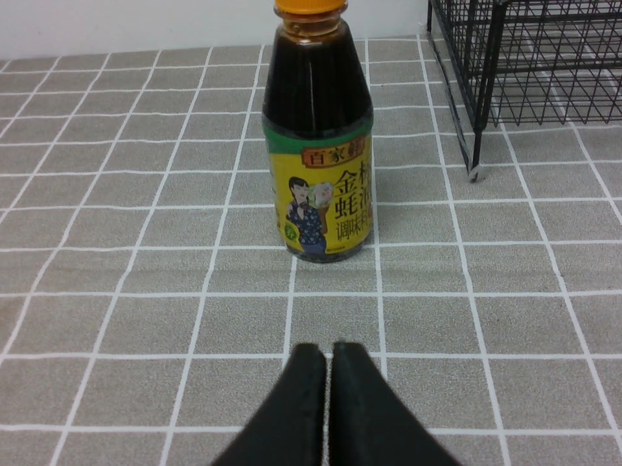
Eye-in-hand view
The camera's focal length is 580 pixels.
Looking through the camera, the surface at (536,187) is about 367 millimeters away.
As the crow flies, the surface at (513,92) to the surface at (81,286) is 340 millimeters.
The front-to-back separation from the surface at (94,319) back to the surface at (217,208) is 65 millimeters.
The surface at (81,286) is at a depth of 321 millimeters.
